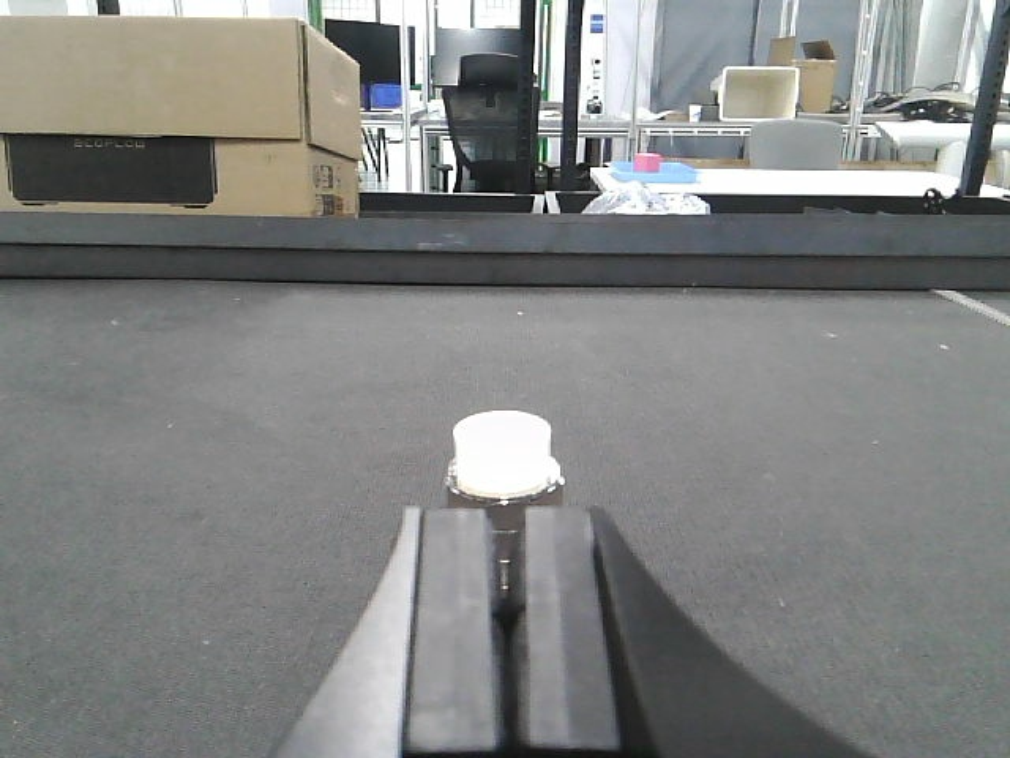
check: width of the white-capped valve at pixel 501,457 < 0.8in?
no

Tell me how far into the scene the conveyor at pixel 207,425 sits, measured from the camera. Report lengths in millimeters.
563mm

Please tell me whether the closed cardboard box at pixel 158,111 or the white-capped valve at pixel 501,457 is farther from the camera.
the closed cardboard box

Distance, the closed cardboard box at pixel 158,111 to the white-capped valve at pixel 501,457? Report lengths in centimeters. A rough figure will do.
78cm

